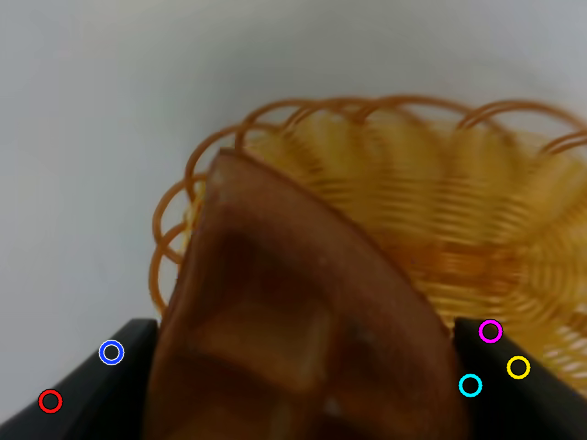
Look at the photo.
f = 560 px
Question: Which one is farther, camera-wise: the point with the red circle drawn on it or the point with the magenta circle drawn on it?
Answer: point with the magenta circle drawn on it

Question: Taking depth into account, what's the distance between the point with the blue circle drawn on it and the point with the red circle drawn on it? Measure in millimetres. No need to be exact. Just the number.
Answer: 16

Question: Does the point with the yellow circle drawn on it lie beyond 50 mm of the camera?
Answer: yes

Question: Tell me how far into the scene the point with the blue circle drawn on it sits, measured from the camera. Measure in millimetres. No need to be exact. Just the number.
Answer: 100

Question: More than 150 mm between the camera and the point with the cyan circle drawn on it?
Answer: no

